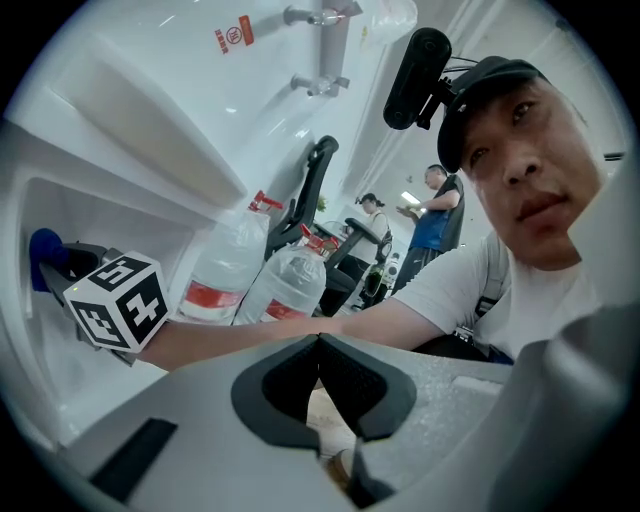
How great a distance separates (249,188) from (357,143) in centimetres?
293.7

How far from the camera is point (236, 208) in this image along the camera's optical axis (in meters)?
0.208

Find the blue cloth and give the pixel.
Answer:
[44,246]

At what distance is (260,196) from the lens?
0.410 meters

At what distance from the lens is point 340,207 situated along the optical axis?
15.864 feet

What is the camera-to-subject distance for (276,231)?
0.827 m

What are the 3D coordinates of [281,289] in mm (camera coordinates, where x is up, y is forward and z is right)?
(-114, 488, -125)

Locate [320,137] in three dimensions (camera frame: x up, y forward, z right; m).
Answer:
(0.894, 0.970, 0.011)

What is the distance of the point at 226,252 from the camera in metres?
0.313

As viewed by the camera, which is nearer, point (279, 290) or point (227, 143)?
point (227, 143)

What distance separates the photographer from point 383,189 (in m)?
4.182

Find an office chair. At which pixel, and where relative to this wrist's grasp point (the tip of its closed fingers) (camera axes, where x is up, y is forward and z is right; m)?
[311,191], offset (0.389, 0.643, -0.047)

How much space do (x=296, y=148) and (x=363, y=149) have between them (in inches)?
109.84

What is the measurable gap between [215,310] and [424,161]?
4.119m

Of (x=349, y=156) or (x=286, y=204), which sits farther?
(x=349, y=156)

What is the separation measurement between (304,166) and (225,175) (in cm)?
108.1

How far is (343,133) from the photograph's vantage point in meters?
1.368

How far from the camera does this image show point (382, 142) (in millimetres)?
2330

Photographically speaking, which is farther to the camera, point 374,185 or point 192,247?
point 374,185
